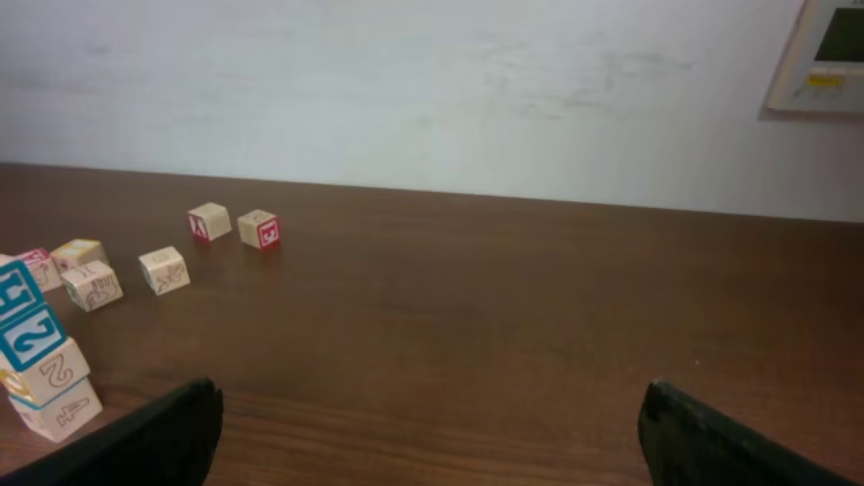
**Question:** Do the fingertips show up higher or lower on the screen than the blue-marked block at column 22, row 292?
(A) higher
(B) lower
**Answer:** B

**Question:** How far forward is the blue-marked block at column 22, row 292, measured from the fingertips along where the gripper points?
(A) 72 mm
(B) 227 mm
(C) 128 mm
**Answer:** C

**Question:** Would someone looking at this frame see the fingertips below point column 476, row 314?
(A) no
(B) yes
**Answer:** B

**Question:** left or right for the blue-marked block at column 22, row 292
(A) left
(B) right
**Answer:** A

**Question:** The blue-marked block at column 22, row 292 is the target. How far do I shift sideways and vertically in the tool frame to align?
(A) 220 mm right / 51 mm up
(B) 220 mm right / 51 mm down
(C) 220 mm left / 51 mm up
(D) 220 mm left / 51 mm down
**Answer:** D

